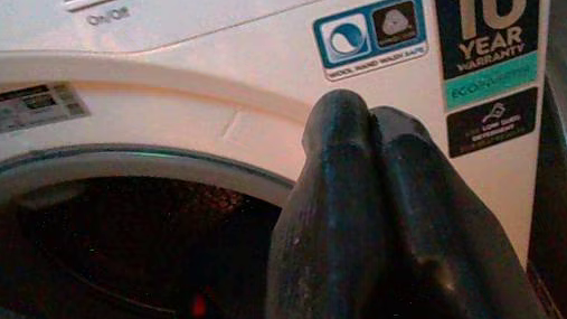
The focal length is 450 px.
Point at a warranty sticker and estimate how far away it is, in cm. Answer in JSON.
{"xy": [491, 17], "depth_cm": 20.5}
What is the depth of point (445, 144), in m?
0.24
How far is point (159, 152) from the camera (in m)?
0.25
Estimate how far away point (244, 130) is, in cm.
23.5
